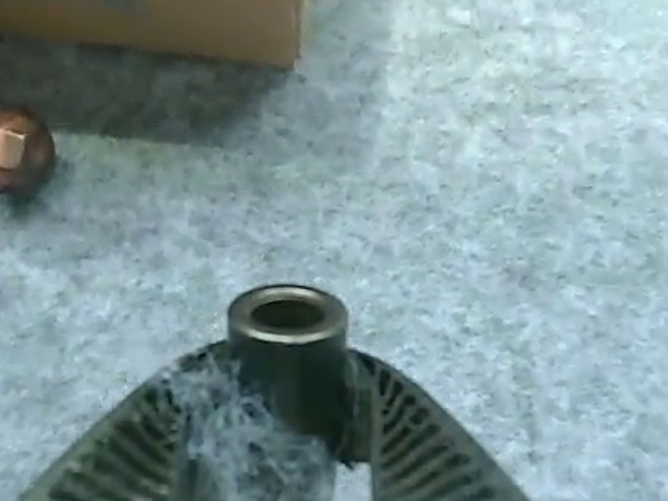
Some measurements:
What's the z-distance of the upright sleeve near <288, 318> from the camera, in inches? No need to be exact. 4 inches.
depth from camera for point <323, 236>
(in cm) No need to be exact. I'd estimate 17 centimeters.
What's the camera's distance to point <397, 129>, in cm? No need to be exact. Roughly 18 centimeters.
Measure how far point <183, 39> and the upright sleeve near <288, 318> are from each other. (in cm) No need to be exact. 9 centimeters or so.
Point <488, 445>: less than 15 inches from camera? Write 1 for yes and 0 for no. 1
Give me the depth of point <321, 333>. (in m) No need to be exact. Point <321, 333> sits about 0.10 meters away.
